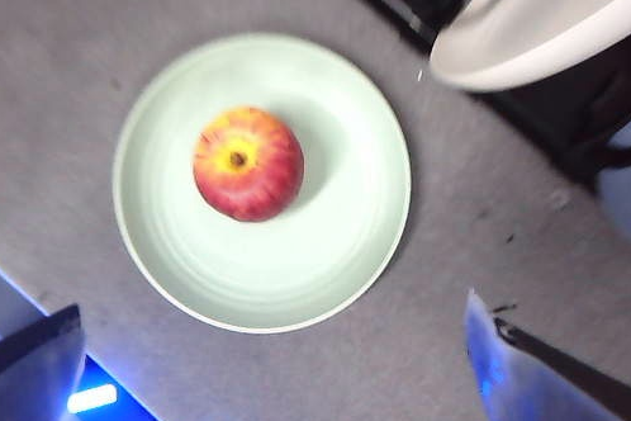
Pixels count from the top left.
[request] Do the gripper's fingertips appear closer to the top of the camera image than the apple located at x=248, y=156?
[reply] No
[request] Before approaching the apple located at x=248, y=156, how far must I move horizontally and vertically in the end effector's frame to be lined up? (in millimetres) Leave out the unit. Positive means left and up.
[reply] 18, -21
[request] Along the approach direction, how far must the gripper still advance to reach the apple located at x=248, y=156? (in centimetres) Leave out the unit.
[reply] 21.5
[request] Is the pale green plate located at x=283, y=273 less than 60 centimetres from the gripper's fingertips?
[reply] Yes
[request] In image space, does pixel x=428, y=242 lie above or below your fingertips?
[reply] Above
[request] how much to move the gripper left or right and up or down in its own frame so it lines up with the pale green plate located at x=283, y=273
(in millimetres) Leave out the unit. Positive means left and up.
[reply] -3, -112
